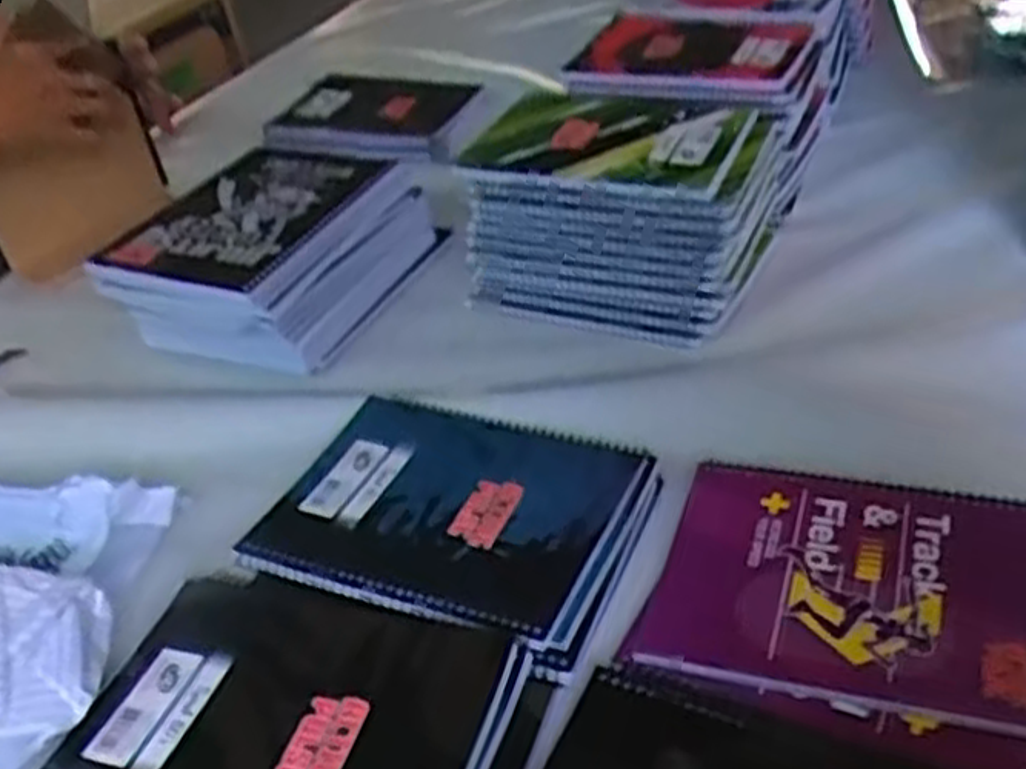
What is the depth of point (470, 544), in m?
0.59
